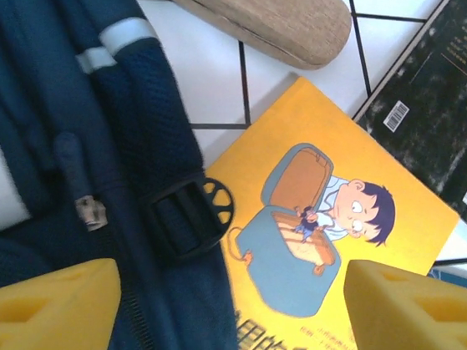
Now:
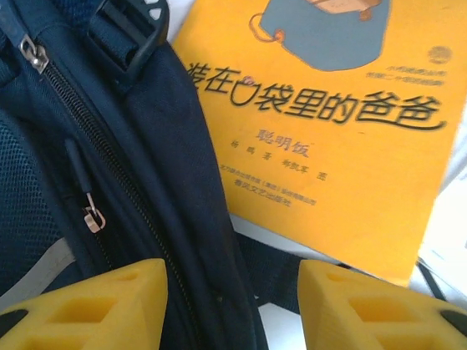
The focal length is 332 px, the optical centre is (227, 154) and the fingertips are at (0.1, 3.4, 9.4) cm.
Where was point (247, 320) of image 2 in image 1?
out of view
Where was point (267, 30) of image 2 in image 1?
[240, 247]
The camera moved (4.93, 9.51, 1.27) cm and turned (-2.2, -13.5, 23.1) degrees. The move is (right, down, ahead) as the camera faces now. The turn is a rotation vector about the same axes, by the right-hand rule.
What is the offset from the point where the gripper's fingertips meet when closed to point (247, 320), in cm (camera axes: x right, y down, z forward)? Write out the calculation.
Same point in image 1: out of view, so can't triangulate
Depth by eye ≈ 12.4 cm
Right of the camera = (x - centre x) · depth / focal length = (247 - 227) · 12.4 / 332 = 0.7 cm
Down from the camera = (y - centre y) · depth / focal length = (320 - 154) · 12.4 / 332 = 6.2 cm
From the fingertips = (right, down, depth) - fingertips = (0.7, 6.2, 12.4) - (0.1, 3.4, 9.4) = (0.6, 2.8, 3.0) cm
Between the fingers? no
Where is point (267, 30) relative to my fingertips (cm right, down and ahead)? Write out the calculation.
Same point in image 1: (240, 247)
Lens distortion: small
Corrected for the turn = (240, 247) rotated by (2.2, 13.5, -23.1) degrees = (353, 209)
Disparity in y = 209 - 30 = 179 px
Pixels from centre = 209 - 154 = 55 px
Depth = (focal length · move down - pixels from centre · move ahead) / disparity = (332 · 9.51 - 55 · 1.27) / 179 = (3157.32 - 69.85) / 179 = 3087.47 / 179 = 17.2 cm
Right of the camera = (x - centre x) · depth / focal length = (267 - 227) · 17.2 / 332 = 2.1 cm
Down from the camera = (y - centre y) · depth / focal length = (30 - 154) · 17.2 / 332 = -6.4 cm
From the fingertips = (right, down, depth) - fingertips = (2.1, -6.4, 17.2) - (0.1, 3.4, 9.4) = (2.0, -9.8, 7.8) cm
Between the fingers? no
